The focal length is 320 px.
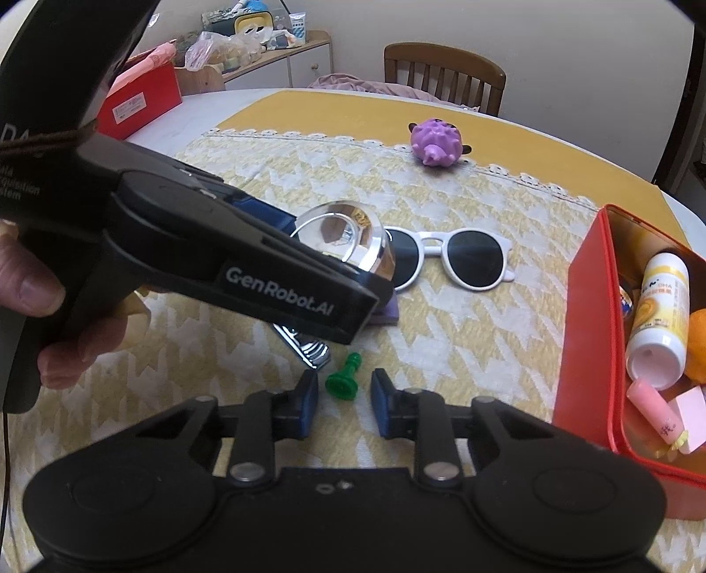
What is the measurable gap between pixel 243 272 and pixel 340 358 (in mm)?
110

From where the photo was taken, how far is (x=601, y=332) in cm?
12.6

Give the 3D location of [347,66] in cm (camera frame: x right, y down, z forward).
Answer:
(0.6, -86.4, 98.3)

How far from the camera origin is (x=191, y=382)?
0.174m

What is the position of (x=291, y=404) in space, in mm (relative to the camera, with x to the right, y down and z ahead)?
(-17, 33, 100)

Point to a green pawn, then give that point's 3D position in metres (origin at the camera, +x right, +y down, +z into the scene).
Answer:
[343, 381], at (-0.001, 0.040, 0.159)

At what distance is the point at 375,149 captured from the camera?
0.329 meters

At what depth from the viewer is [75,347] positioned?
100 mm

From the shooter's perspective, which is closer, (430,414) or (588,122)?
(430,414)

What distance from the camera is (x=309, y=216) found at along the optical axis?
0.198m

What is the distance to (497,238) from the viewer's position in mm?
209

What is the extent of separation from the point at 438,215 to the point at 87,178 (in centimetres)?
24.5

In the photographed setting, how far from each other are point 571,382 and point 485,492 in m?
0.137

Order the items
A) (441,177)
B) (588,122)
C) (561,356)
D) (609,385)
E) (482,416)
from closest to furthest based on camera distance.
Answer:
(482,416) < (609,385) < (561,356) < (441,177) < (588,122)

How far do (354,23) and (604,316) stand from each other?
3.970 ft

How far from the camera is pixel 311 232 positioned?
0.627 ft

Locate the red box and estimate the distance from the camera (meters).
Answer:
(587, 344), 0.140 meters

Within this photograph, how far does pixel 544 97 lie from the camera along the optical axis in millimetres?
787

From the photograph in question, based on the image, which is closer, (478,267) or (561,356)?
(561,356)
